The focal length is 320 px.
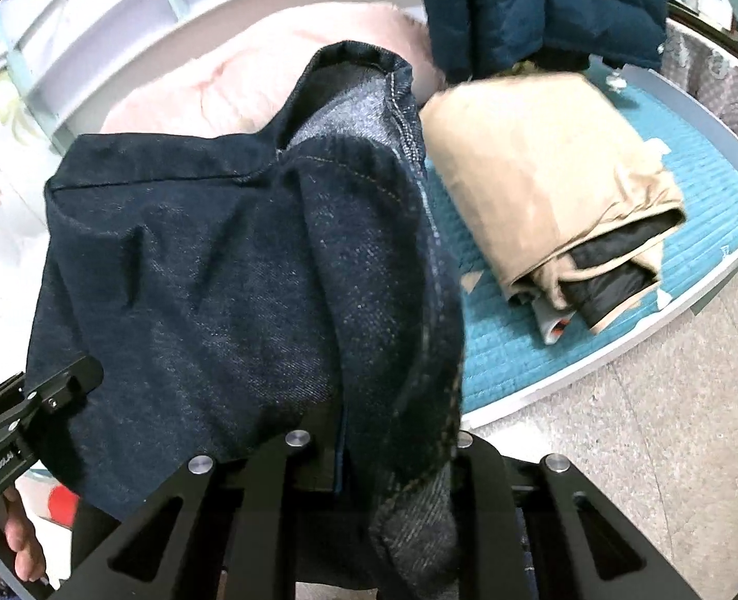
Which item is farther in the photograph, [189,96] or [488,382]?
[189,96]

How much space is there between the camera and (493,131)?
27.9cm

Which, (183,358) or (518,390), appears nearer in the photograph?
(183,358)

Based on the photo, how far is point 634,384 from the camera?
57.5cm

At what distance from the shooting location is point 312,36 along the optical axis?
457 millimetres

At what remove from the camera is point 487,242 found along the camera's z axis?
0.861ft

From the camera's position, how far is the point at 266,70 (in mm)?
466

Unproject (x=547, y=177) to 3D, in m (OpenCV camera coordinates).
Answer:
(0.164, -0.113, 0.245)

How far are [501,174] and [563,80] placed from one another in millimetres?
230

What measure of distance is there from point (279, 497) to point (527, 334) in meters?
0.32

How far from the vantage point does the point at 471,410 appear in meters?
0.30

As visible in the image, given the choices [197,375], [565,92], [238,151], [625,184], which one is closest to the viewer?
[197,375]

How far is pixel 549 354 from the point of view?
0.979 feet

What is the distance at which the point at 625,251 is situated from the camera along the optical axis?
8.41 inches

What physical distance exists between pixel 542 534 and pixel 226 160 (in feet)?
0.73

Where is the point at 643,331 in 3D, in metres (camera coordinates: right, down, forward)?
(0.346, 0.041, 0.288)

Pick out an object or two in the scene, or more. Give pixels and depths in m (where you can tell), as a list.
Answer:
- folded tan garment [544,167]: 0.248 m
- navy quilted puffer jacket [540,4]

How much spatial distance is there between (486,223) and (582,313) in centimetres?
11.8
